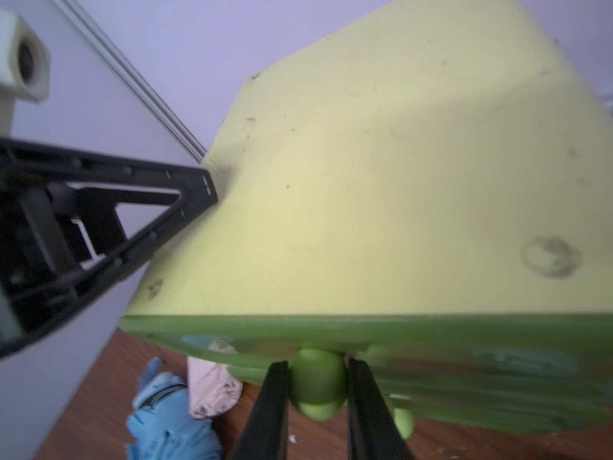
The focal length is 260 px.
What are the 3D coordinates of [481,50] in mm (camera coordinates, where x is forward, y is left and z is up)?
(105, -71, 68)

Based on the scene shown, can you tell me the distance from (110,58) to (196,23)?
0.830ft

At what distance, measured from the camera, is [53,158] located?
0.10 meters

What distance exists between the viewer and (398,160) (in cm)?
9.2

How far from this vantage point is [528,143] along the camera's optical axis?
7.4 cm

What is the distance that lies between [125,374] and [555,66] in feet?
1.89

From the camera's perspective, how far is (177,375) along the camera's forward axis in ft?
1.22

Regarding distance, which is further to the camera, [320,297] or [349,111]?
[349,111]

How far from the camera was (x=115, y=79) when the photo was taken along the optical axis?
562 mm

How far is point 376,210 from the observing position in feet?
0.28

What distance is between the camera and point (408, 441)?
0.22 m

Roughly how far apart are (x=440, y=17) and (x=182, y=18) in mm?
466

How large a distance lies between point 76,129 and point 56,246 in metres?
0.59

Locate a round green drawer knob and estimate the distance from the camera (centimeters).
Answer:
(317,372), 8.1 centimeters

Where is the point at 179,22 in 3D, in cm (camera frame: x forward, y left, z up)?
(43.9, 21.8, 33.1)

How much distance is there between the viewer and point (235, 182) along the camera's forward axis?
13.8cm

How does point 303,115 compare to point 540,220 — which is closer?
point 540,220

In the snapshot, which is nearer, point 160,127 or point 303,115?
point 303,115
